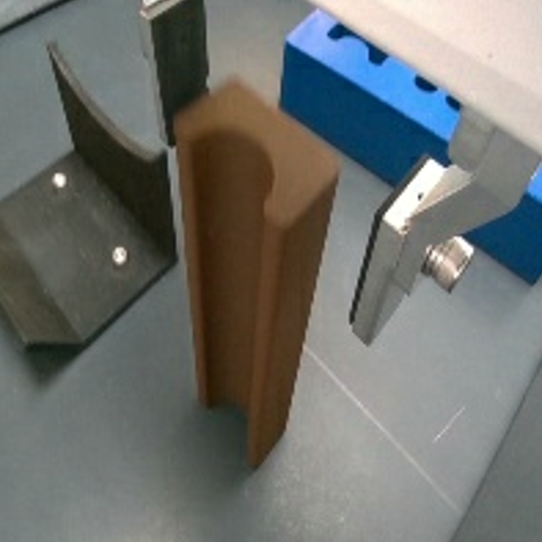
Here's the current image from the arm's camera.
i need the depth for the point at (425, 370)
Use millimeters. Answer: About 274 mm
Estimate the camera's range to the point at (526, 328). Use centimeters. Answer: About 29.6 cm
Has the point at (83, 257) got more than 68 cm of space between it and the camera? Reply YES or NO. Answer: NO
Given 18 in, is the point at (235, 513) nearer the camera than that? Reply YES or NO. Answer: YES
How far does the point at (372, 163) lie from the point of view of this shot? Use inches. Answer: About 13.9 in
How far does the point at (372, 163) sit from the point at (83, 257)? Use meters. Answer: About 0.227 m
